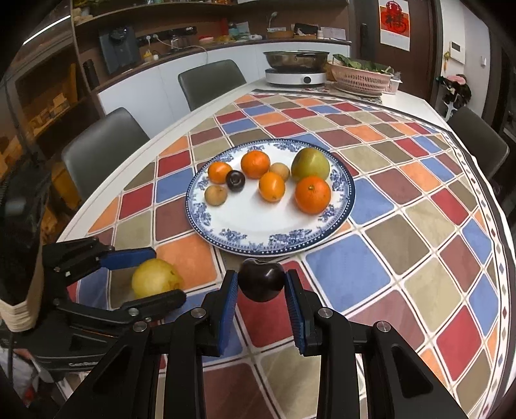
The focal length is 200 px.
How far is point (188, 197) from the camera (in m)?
0.247
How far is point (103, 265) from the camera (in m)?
0.137
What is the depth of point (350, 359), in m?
0.050
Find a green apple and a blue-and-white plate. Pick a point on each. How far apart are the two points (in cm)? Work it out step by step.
Green apple: pixel (310, 164), depth ≈ 21.8 cm
Blue-and-white plate: pixel (258, 232), depth ≈ 20.7 cm
Gap in the image plane ≈ 9.8 cm
Depth gap = 21.8 − 20.7 = 1.1 cm
Total distance = √(gap in the image plane² + depth gap²) = √(9.8² + 1.1²) = 9.9 cm
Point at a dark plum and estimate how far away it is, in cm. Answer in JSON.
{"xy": [262, 280], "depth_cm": 11.2}
